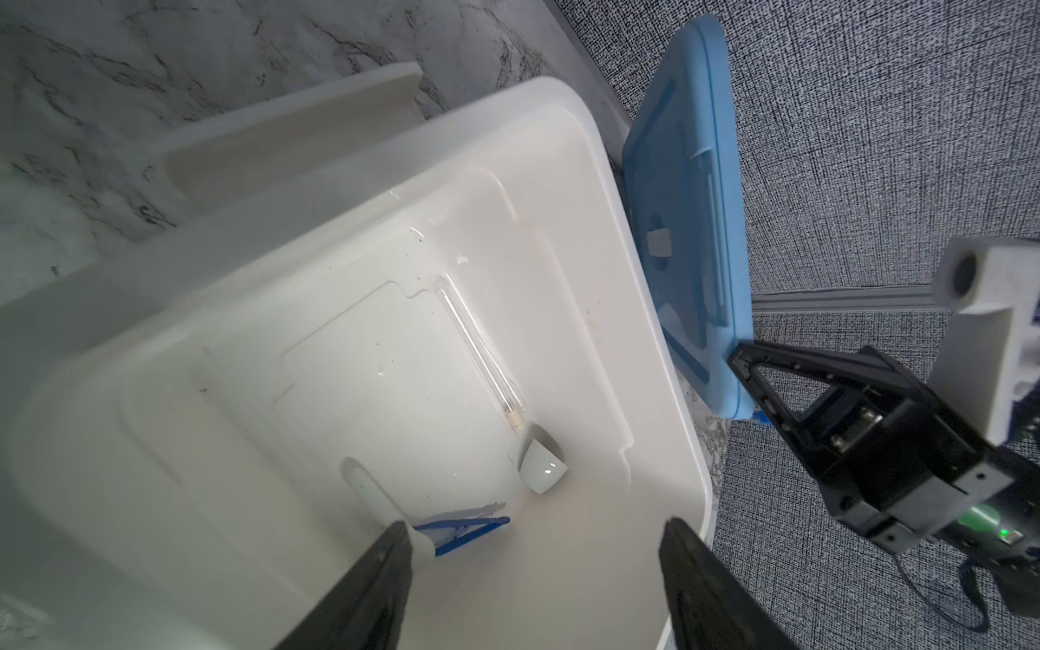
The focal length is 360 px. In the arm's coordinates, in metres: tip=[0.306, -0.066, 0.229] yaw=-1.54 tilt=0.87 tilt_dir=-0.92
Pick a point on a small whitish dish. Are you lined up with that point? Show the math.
Small whitish dish: at (542, 470)
Where the gripper would land if lowered vertically: (310, 410)
Offset right in the picture ≈ 0.197 m
Offset up in the picture ≈ -0.079 m
Picture right, in the arm's axes = (cos(yaw), sin(yaw)) = (cos(-1.54), sin(-1.54)) = (0.031, -1.000)
Picture up, in the arm's axes = (-sin(yaw), cos(yaw)) = (1.000, 0.031)
Move = offset right · picture right + offset up · picture up = 0.197 · (0.031, -1.000) + (-0.079) · (1.000, 0.031) = (-0.073, -0.199) m
New position = tip + move = (0.306, -0.066) + (-0.073, -0.199) = (0.233, -0.265) m
Length of the move = √((-0.073)² + (-0.199)²) = 0.212 m
Lined up (within 0.02 m)? 0.212 ≥ 0.02, so no
